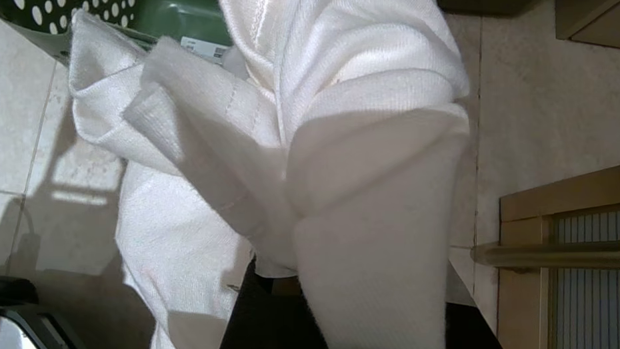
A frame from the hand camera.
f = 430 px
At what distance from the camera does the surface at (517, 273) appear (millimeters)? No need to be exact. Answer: That's 614 mm.
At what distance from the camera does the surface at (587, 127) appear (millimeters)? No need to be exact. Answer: That's 704 mm.
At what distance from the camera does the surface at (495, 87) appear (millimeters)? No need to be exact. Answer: That's 701 mm.
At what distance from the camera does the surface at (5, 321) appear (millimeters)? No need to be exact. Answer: That's 338 mm.
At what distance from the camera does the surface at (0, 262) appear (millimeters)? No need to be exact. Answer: That's 568 mm.
